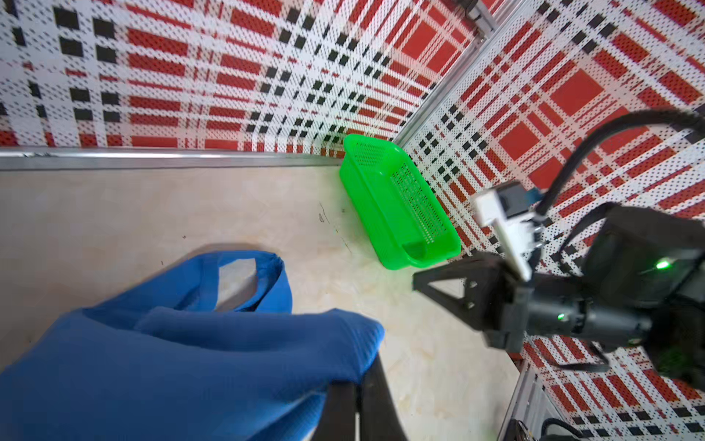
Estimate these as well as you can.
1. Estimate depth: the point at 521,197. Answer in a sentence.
From where the picture was taken, the point at 521,197 is about 24.0cm away.
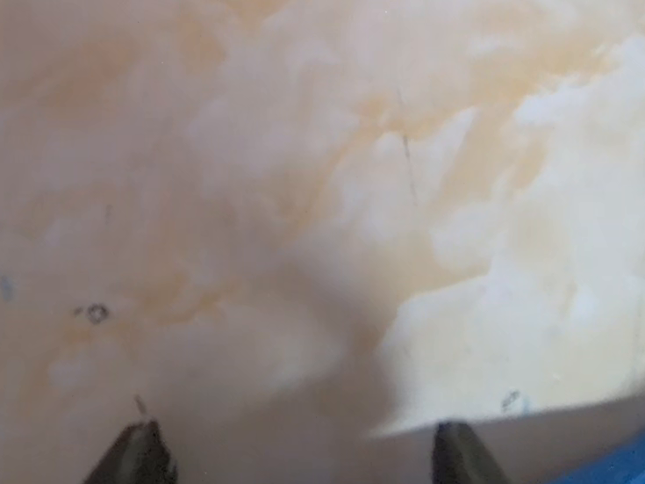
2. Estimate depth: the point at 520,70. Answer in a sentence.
From where the picture was taken, the point at 520,70 is about 11.4cm away.
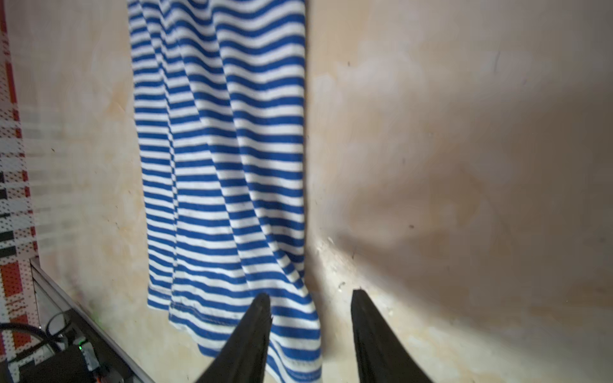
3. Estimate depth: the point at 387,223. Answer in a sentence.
From where the picture was taken, the point at 387,223 is about 10.7cm away.
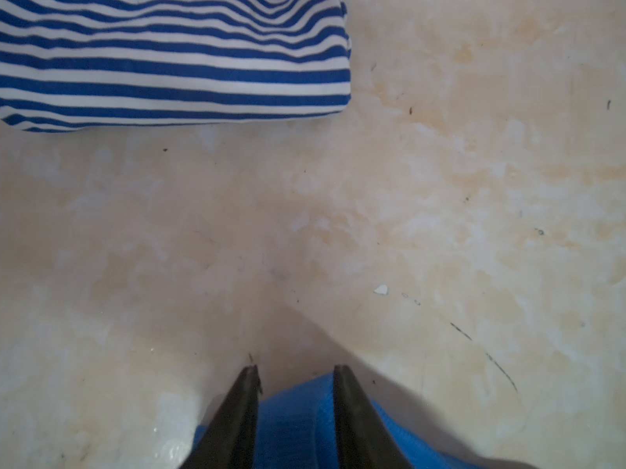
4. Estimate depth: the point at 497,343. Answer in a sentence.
From where the picture was taken, the point at 497,343 is about 15.4cm away.
